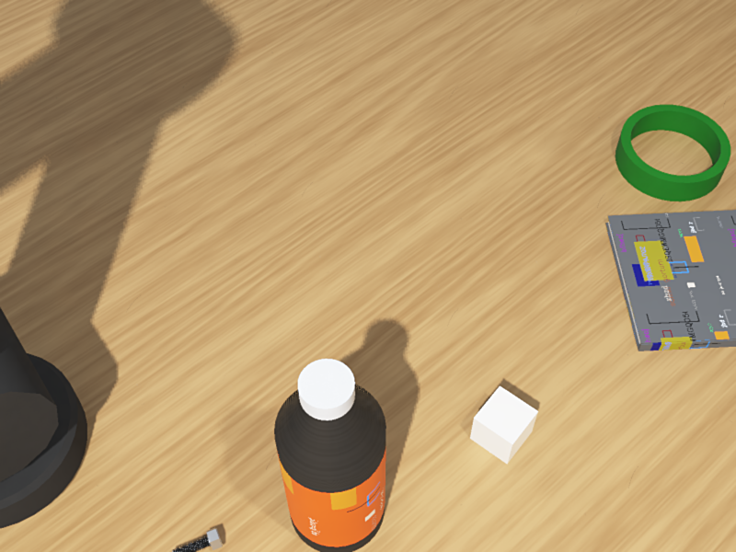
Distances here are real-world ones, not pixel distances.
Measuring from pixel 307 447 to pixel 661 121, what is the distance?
49.3cm

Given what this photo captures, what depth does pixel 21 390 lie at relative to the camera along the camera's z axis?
21.57 inches

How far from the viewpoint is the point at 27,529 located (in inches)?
24.58

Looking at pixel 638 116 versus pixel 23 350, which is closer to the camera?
pixel 23 350

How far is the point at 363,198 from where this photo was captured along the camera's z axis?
792 millimetres

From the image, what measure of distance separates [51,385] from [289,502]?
195 mm

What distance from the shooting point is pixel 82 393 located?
685 mm

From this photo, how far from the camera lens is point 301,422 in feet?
1.66

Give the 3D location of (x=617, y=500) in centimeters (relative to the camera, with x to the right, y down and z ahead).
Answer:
(17.1, 15.3, 63.3)

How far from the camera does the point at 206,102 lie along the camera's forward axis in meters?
0.86

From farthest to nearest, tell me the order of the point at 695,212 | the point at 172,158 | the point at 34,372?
the point at 172,158
the point at 695,212
the point at 34,372

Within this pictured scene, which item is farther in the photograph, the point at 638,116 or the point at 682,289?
the point at 638,116

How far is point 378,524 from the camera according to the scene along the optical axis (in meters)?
0.61

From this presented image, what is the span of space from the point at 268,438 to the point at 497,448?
0.16m

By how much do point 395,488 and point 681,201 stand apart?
356 mm

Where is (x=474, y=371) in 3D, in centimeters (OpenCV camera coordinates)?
(7.9, 7.1, 69.3)

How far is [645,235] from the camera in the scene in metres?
0.75

